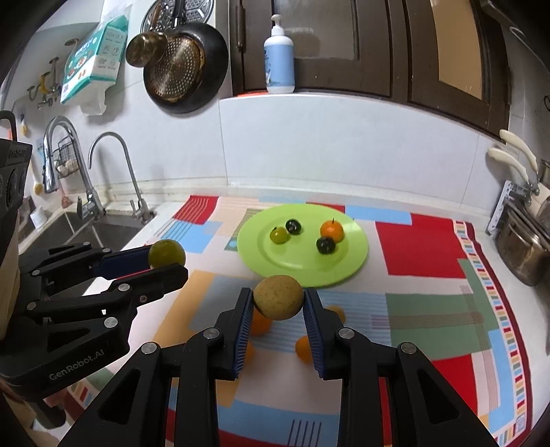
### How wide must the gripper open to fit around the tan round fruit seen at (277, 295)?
2.6 cm

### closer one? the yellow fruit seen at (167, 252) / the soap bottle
the yellow fruit

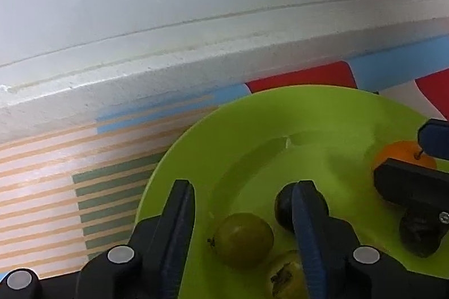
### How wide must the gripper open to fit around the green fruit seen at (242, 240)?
2.8 cm

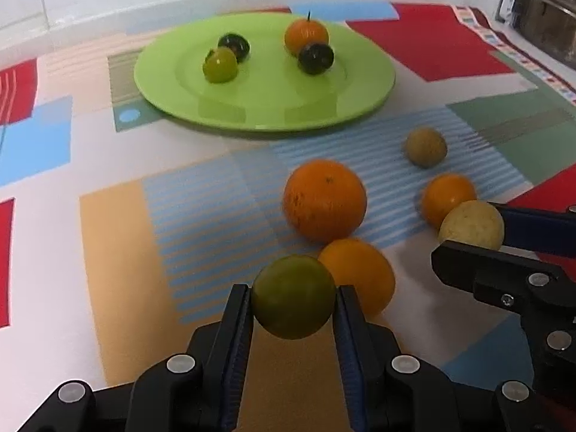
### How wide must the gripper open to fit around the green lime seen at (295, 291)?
2.6 cm

